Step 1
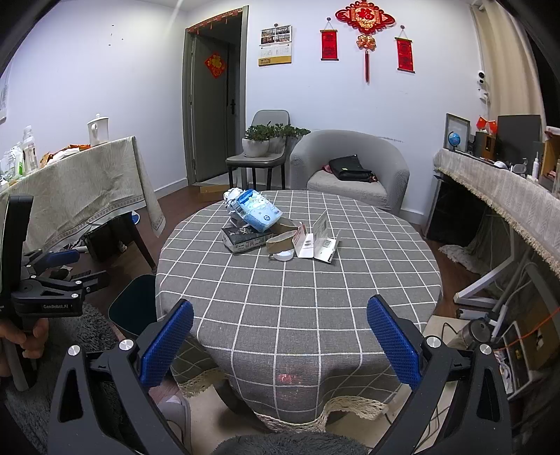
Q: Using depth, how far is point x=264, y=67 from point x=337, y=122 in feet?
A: 2.8
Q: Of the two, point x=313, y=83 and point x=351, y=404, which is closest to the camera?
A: point x=351, y=404
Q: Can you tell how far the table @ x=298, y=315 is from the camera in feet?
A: 0.7
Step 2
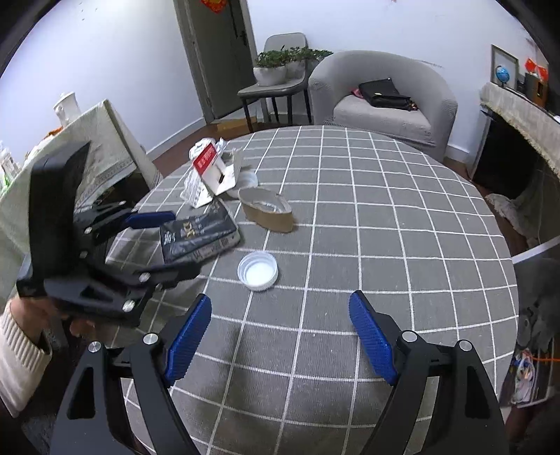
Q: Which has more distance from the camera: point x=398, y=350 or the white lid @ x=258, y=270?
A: white lid @ x=258, y=270
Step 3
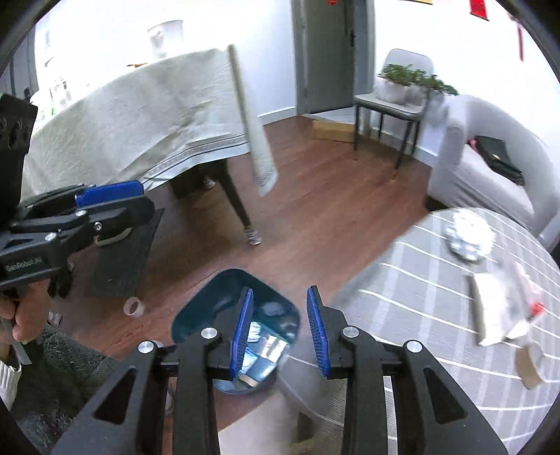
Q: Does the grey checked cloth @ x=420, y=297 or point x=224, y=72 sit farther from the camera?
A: point x=224, y=72
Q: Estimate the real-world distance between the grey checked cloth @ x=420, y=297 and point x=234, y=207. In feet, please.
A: 2.2
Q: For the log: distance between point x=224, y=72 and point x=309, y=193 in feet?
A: 2.6
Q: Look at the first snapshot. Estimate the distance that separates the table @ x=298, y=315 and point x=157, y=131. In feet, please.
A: 7.9
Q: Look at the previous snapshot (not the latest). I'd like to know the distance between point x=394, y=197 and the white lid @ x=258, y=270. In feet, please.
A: 0.5
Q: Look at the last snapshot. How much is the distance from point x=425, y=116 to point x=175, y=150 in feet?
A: 5.2
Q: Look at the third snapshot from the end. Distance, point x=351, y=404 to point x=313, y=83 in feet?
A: 6.4
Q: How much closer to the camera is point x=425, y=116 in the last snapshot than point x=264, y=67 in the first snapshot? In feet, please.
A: 1.4
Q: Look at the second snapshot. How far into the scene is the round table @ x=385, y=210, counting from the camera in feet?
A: 0.6
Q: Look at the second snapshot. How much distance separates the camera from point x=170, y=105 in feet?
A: 5.5
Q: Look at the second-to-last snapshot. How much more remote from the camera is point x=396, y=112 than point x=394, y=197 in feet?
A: 2.0
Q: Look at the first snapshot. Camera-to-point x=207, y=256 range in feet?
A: 1.0
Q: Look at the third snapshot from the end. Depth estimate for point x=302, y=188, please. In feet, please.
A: 4.1
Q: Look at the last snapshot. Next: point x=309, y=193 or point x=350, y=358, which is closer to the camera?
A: point x=350, y=358
